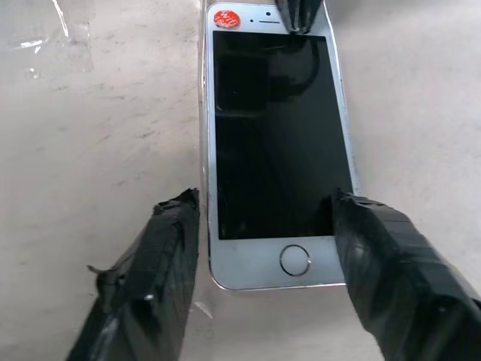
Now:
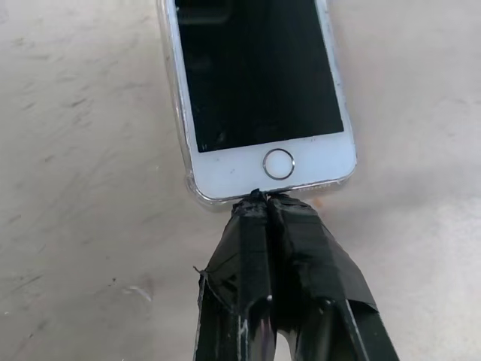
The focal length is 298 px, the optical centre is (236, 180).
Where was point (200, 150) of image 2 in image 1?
moved
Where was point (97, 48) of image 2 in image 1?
[164, 89]
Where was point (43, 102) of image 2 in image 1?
[119, 134]
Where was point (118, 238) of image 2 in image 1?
hidden
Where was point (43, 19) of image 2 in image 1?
[121, 69]
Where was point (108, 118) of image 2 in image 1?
[174, 146]
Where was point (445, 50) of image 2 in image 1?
[465, 80]
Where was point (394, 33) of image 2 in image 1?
[417, 68]
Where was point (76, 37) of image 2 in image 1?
[147, 82]
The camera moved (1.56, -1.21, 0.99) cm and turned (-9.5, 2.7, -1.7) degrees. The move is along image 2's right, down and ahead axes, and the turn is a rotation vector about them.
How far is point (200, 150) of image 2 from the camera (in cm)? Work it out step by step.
Match in image 1: it moved, so can't triangulate
Depth ≈ 10.0 cm
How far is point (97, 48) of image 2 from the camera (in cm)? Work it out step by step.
Match in image 1: (164, 89)
Lens distortion: small
Corrected for the turn = (164, 89) rotated by (9.5, -2.7, 1.7) degrees = (147, 27)
Parallax in x = 147 - 97 = 50 px
Pixels from centre = 147 - 236 = -89 px
Depth = (focal length * move right - pixels from centre * move ahead) / parallax = (298 * 1.56 - (-89) * 0.99) / 50 = (464.88 - (-88.11)) / 50 = 552.99 / 50 = 11.1 cm
